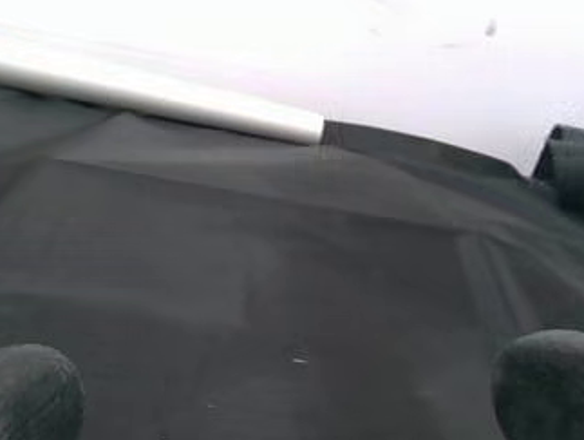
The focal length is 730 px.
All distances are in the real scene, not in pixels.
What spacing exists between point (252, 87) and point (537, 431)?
570 mm

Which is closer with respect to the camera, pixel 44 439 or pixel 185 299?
pixel 44 439

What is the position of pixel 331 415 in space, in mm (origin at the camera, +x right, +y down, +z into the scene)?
(11, 54, 198)

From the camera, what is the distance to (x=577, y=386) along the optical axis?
0.280ft

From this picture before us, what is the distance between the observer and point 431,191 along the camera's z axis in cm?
45.7

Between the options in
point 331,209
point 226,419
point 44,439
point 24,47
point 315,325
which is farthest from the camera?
point 24,47

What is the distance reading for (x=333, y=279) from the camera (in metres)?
0.299

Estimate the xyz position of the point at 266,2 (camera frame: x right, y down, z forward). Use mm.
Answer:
(-23, -181, 631)

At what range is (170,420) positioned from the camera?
17.8 cm

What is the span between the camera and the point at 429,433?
0.658ft

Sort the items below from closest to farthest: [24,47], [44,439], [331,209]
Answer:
[44,439]
[331,209]
[24,47]

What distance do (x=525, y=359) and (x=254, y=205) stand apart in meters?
0.280

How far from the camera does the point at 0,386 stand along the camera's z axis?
77mm

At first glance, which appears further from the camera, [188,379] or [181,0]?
[181,0]

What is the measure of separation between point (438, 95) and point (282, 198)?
0.312 meters

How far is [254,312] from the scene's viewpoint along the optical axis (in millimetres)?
250

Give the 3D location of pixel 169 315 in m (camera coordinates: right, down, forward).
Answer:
(-0.040, 0.031, 0.233)

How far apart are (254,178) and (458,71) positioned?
0.308 meters

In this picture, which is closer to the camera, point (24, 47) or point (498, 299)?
point (498, 299)

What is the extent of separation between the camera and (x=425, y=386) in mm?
227

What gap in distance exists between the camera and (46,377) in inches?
3.42

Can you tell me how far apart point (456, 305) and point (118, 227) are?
0.142 metres

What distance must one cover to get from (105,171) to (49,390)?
284mm
